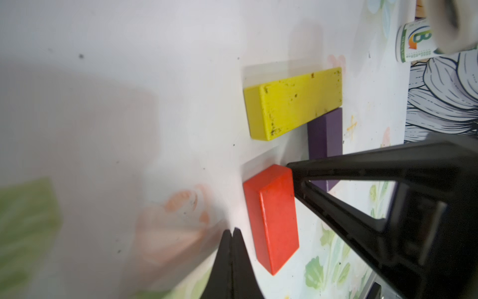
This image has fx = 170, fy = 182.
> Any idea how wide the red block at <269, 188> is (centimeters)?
Around 3.2 cm.
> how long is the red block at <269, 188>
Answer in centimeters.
Around 6.0 cm.
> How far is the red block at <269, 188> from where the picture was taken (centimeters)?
Around 9.5 cm.
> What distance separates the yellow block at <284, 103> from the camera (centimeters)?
Around 9.5 cm.
